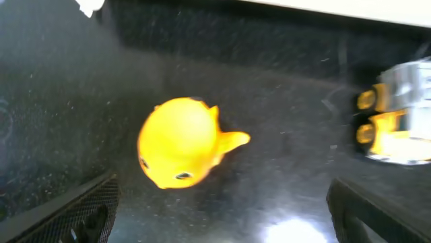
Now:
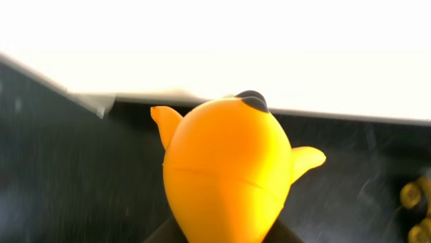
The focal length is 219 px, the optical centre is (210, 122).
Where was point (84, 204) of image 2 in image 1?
[69, 98]
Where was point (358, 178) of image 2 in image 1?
[325, 88]
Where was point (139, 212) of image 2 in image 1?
[121, 107]
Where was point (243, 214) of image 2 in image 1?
moved
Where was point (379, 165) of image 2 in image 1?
[345, 78]
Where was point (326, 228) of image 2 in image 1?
[290, 127]
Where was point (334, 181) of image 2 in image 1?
[303, 89]
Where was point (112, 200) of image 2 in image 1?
[96, 95]
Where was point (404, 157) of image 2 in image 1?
[368, 73]
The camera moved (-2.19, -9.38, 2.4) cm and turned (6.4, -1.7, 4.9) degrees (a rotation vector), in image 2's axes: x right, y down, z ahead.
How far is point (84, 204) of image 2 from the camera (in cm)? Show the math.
In image 1: (69, 98)
Lens distortion: small
With the camera's turn undone = (69, 98) rotated by (-6.4, 1.7, -4.9) degrees = (78, 134)
Shift in y = 134 - 204 = -70 px
Pixels from centre = 134 - 122 = 12 px
Depth = (focal length · move down - pixels from centre · move ahead) / shift = (219 · (-9.38) - 12 · 2.4) / (-70) = (-2054.22 - 28.8) / (-70) = -2083.02 / (-70) = 29.8 cm
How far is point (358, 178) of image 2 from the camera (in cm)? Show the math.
In image 1: (325, 88)
Lens distortion: small
With the camera's turn undone = (325, 88) rotated by (-6.4, 1.7, -4.9) degrees = (329, 102)
Shift in y = 102 - 178 = -76 px
Pixels from centre = 102 - 122 = -20 px
Depth = (focal length · move down - pixels from centre · move ahead) / shift = (219 · (-9.38) - (-20) · 2.4) / (-76) = (-2054.22 - (-48)) / (-76) = -2006.22 / (-76) = 26.4 cm
